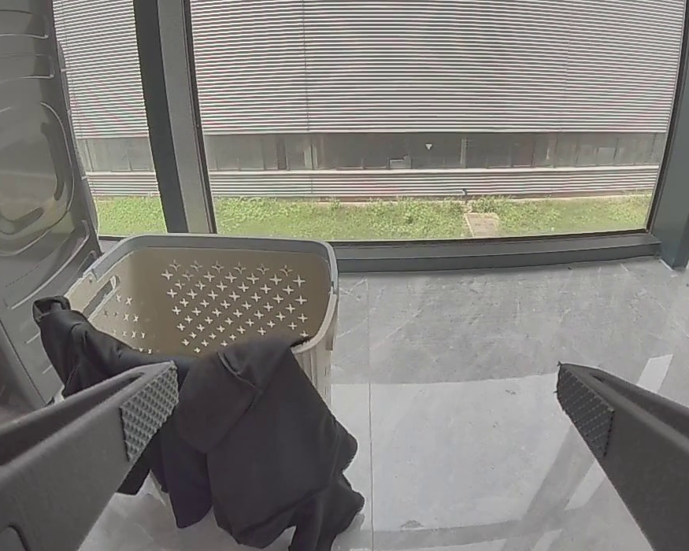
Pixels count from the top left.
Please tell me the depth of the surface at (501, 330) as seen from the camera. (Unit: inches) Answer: 38.1in
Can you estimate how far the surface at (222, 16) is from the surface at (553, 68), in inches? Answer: 35.2in
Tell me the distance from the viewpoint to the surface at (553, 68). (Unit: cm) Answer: 91.7cm
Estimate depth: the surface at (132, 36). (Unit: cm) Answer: 88.0cm
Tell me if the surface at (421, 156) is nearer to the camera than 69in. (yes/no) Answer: Yes
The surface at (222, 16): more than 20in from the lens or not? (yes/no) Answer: Yes
